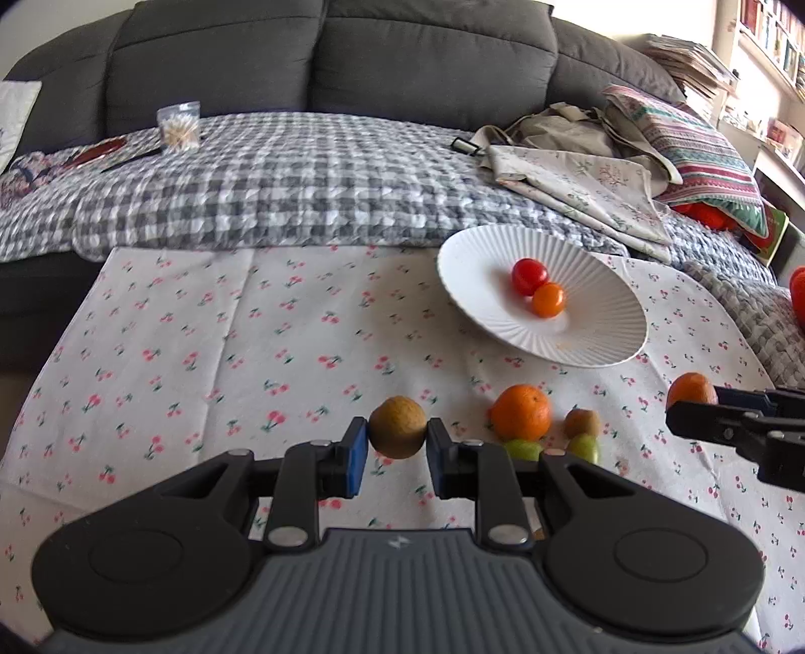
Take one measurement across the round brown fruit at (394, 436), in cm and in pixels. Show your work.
Real span ≈ 2.6 cm
Endpoints: (391, 459), (402, 396)
Span in pixels = √((402 − 391)² + (459 − 396)²) = 64 px
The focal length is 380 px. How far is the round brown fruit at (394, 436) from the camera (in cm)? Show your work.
Depth = focal length × real span ÷ span in pixels = 380 × 2.6 ÷ 64 = 15.4 cm
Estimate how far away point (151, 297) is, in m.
0.32
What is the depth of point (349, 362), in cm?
29.2
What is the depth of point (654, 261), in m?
0.46
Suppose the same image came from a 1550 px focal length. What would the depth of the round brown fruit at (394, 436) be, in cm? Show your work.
Depth = focal length × real span ÷ span in pixels = 1550 × 2.6 ÷ 64 = 63.0 cm
